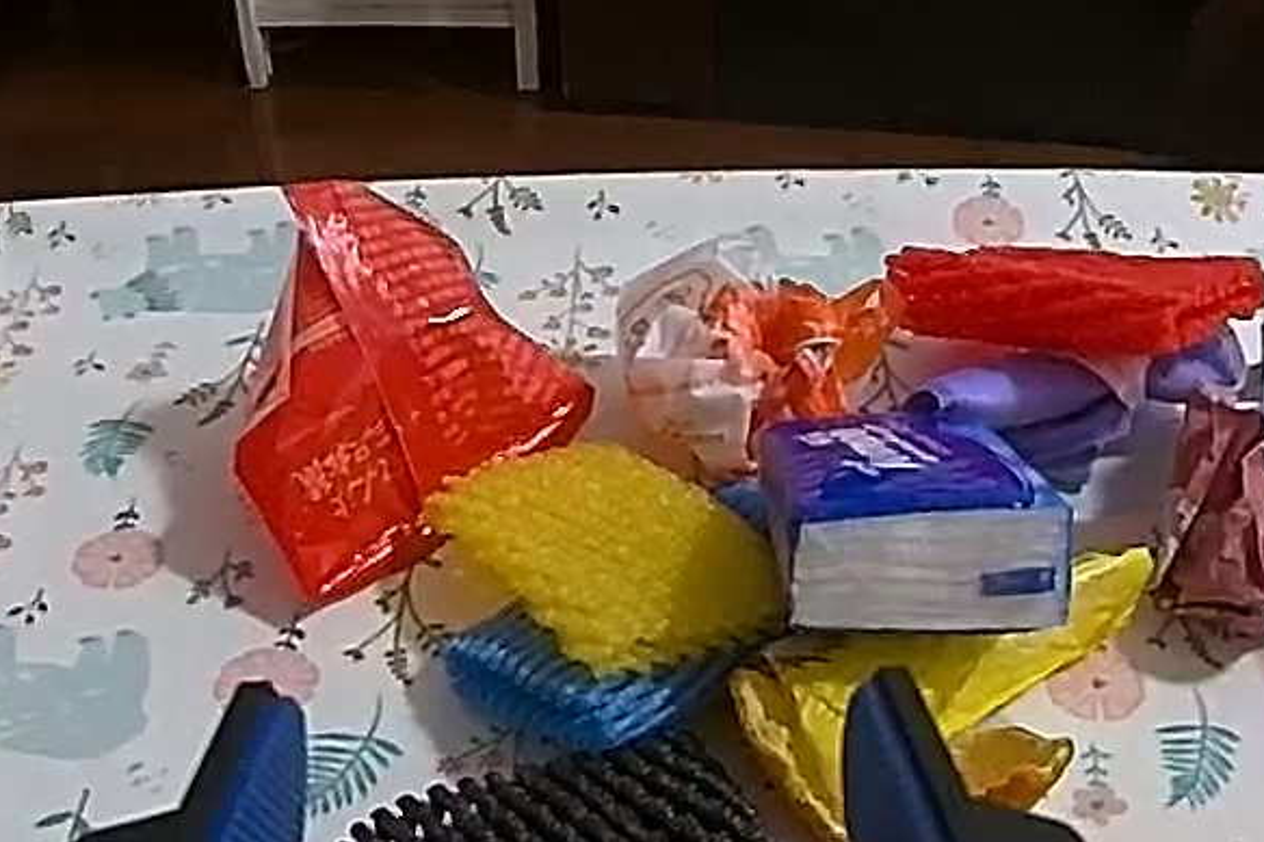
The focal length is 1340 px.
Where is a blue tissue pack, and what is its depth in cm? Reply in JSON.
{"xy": [897, 516], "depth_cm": 23.1}
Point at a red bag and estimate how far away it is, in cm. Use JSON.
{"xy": [392, 379], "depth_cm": 30.2}
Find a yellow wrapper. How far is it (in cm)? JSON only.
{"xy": [801, 693], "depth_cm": 24.1}
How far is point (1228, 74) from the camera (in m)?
1.334
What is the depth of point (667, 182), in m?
0.420
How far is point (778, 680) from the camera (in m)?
0.246
